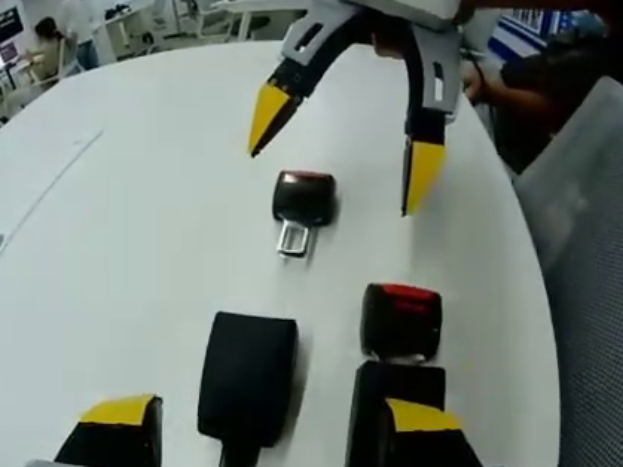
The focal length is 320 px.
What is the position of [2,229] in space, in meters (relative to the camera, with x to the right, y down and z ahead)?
(-0.395, -0.012, 0.261)

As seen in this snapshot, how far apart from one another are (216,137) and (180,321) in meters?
0.236

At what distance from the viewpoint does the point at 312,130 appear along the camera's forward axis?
0.365 m

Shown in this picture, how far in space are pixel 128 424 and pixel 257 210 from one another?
222 millimetres

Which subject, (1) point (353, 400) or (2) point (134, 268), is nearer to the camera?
(1) point (353, 400)

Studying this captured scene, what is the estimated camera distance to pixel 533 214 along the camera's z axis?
0.972 feet

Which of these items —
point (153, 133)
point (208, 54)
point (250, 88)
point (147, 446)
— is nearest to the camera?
point (147, 446)

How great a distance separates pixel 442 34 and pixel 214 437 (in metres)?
0.286

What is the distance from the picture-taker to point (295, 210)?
0.833 feet

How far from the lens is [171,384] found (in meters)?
0.177

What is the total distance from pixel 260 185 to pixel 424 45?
0.644 feet

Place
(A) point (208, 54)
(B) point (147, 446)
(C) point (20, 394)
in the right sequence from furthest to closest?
(A) point (208, 54), (C) point (20, 394), (B) point (147, 446)

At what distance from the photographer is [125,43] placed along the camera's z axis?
107.97 inches

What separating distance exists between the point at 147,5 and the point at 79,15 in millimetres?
1184

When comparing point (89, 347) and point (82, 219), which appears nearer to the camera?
point (89, 347)

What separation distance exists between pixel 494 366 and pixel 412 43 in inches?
9.07

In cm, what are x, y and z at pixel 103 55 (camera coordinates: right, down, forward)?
(-204.1, -190.0, 234.7)

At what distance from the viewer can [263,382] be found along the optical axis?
15.8 centimetres

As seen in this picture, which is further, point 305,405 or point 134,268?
point 134,268

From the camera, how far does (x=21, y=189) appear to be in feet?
1.015

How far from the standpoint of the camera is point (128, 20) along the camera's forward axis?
2.680 meters

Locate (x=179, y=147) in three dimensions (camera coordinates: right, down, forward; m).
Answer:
(-0.155, -0.105, 0.344)

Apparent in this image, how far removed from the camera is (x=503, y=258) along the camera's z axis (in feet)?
0.830
